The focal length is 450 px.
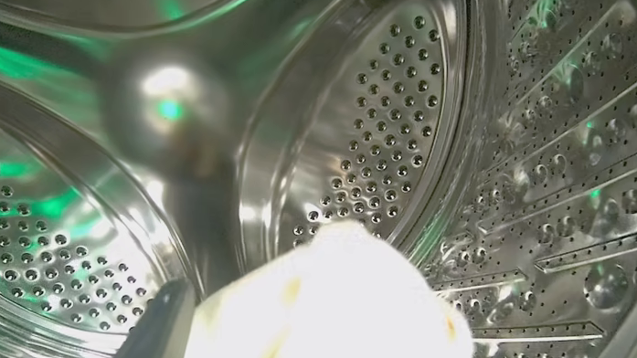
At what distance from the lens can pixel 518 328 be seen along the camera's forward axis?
1.029ft

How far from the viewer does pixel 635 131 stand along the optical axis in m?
0.269

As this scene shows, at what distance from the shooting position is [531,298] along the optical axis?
0.314 metres

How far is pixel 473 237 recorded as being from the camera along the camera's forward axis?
1.251ft

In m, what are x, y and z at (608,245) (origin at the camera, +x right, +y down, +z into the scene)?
(0.173, 0.040, 0.276)

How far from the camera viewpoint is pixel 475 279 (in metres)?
0.365

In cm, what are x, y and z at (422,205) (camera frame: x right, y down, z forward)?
(9.2, 2.4, 40.8)

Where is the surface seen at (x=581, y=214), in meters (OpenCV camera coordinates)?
(0.168, 0.023, 0.296)

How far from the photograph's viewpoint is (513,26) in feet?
1.151

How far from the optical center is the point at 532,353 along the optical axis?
29.6cm

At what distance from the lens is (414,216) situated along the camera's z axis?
0.408 metres

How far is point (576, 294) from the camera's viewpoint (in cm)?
28.5
